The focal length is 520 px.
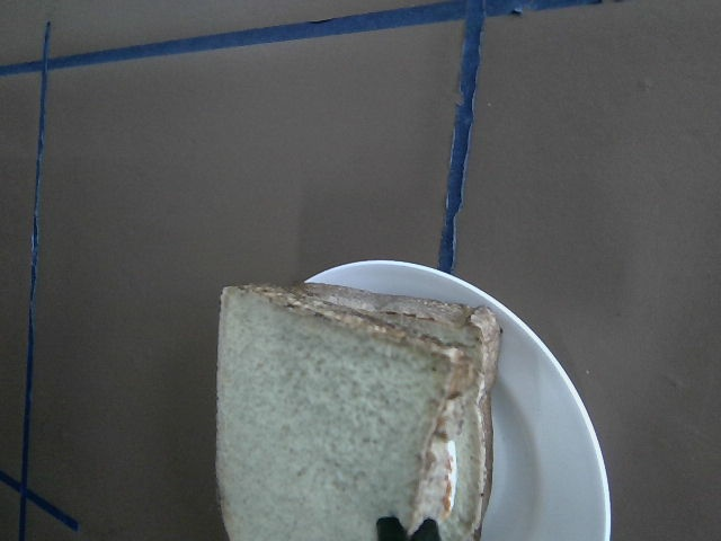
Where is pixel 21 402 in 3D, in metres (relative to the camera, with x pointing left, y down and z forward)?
(0.329, 0.130, 0.503)

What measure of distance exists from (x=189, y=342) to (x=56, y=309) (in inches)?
6.88

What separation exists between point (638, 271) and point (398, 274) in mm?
106

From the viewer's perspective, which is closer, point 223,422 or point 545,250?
point 223,422

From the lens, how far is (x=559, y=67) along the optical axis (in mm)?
243

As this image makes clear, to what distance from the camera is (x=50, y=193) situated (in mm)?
469

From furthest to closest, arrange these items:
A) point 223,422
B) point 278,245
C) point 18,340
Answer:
point 18,340, point 278,245, point 223,422

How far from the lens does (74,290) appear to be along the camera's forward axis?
0.451 metres

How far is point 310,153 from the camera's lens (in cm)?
31.7

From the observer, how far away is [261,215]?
339mm

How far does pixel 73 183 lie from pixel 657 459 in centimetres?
46.5

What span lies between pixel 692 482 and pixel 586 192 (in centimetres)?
13.3

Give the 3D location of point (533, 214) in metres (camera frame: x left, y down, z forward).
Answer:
(-0.082, -0.026, 0.250)

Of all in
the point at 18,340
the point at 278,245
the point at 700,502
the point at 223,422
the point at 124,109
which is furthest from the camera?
the point at 18,340

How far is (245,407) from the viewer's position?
6.97 inches

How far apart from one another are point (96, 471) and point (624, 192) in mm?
451

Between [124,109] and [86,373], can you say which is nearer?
[124,109]

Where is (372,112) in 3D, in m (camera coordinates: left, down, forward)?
(-0.006, -0.089, 0.294)

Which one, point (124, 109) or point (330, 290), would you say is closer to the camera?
point (330, 290)

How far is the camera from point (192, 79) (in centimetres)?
37.0

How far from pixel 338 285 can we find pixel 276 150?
115 mm

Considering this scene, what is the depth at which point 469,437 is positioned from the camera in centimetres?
22.7

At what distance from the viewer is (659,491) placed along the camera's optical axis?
0.227 m
